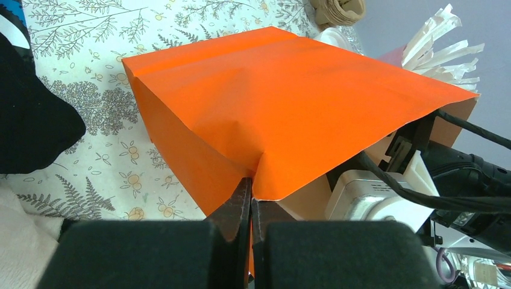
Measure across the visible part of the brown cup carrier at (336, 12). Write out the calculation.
Physical size ≈ 10.2 cm
Endpoints: (316, 12), (364, 12)
Size in pixels = 364 - 316 = 48 px
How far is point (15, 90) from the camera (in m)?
0.234
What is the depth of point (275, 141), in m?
0.140
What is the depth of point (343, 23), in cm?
51.6
